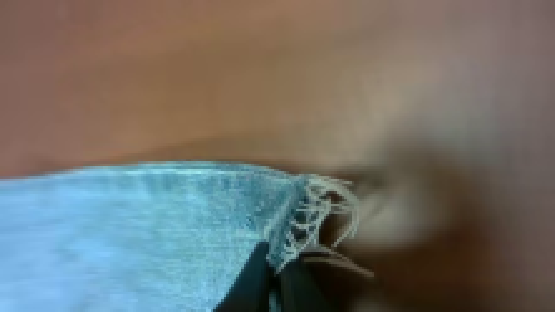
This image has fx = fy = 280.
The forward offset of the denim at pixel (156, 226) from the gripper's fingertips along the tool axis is 1.6 inches.
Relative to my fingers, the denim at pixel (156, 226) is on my left.
